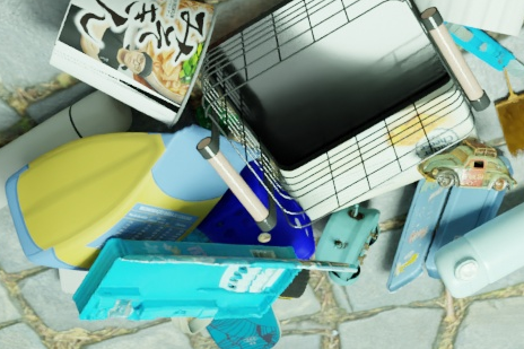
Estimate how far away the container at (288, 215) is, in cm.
113.9
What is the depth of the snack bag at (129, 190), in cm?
101.8
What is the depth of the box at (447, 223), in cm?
122.3
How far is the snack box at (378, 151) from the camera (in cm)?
111.4
